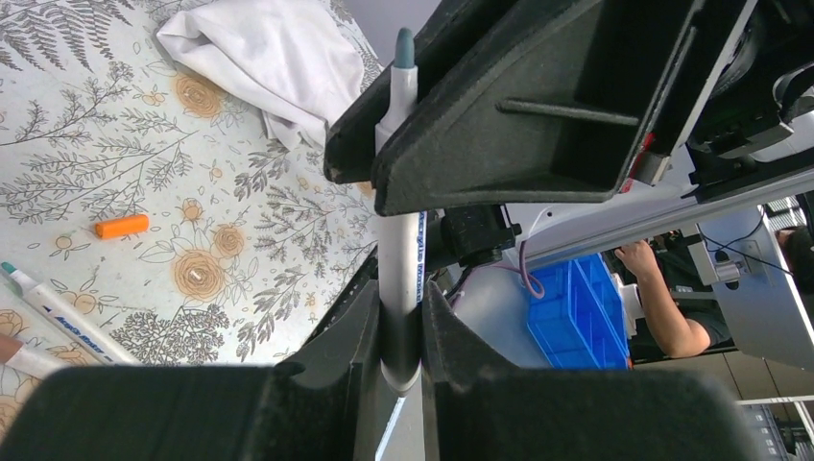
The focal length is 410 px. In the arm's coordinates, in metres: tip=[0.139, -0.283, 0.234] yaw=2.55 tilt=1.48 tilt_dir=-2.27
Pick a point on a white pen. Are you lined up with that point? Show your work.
White pen: at (40, 297)
Spot straight below the gripper: (142, 378)
Error right in the picture ≈ -0.069 m
Error up in the picture ≈ 0.032 m
Picture right, in the arm's axes = (cos(yaw), sin(yaw)) = (cos(2.55), sin(2.55)) = (-0.830, 0.558)
Picture up, in the arm's axes = (-sin(yaw), cos(yaw)) = (-0.558, -0.830)
Move = error right · picture right + error up · picture up = -0.069 · (-0.830, 0.558) + 0.032 · (-0.558, -0.830) = (0.039, -0.065) m
Target = tip + move = (0.139, -0.283) + (0.039, -0.065) = (0.178, -0.348) m
Distance to move = √(0.039² + (-0.065)²) = 0.076 m
Lined up (within 0.02 m)? 0.076 ≥ 0.02, so no
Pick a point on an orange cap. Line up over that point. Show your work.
Orange cap: at (131, 225)
Spot straight below the gripper: (142, 378)
Error right in the picture ≈ -0.043 m
Error up in the picture ≈ 0.096 m
Picture right, in the arm's axes = (cos(yaw), sin(yaw)) = (cos(2.55), sin(2.55)) = (-0.830, 0.558)
Picture up, in the arm's axes = (-sin(yaw), cos(yaw)) = (-0.558, -0.830)
Move = error right · picture right + error up · picture up = -0.043 · (-0.830, 0.558) + 0.096 · (-0.558, -0.830) = (-0.018, -0.104) m
Target = tip + move = (0.139, -0.283) + (-0.018, -0.104) = (0.121, -0.387) m
Distance to move = √((-0.018)² + (-0.104)²) = 0.106 m
Lined up already (within 0.02 m)? 0.106 ≥ 0.02, so no
